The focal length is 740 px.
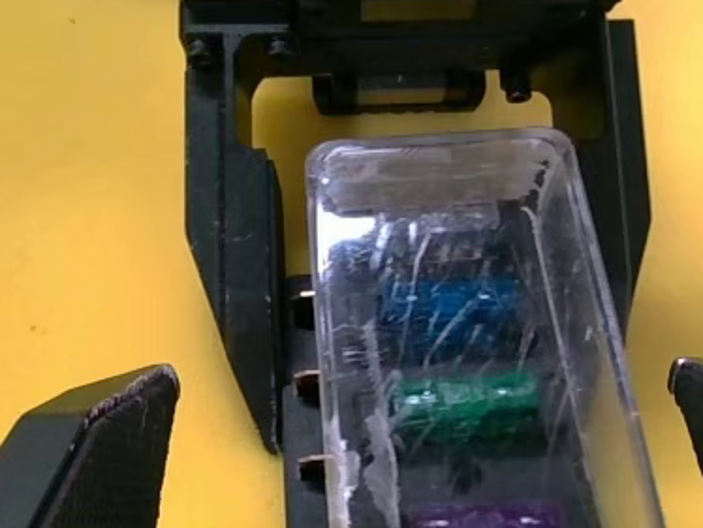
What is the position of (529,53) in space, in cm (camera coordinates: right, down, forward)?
(3.3, -4.0, 14.2)

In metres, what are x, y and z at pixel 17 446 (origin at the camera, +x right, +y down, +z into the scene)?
(-0.033, 0.018, 0.071)

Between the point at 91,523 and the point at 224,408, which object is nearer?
the point at 91,523

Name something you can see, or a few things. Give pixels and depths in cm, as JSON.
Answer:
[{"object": "small fuses", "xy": [465, 401], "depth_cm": 12.2}]

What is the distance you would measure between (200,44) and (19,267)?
0.206 feet

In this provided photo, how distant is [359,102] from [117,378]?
0.279ft

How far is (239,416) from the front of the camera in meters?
0.141

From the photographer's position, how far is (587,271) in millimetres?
122

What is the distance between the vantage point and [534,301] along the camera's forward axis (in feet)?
0.422

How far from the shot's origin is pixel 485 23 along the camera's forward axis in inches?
5.04

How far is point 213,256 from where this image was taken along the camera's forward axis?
0.129 metres

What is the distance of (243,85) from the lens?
136 millimetres

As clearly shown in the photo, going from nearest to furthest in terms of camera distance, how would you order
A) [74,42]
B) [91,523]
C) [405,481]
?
[91,523] → [405,481] → [74,42]

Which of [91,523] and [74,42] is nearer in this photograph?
[91,523]

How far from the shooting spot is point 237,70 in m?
0.132

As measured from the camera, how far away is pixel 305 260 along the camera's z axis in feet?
0.509

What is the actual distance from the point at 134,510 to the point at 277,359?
5.1 cm

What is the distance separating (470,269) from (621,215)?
0.028 meters
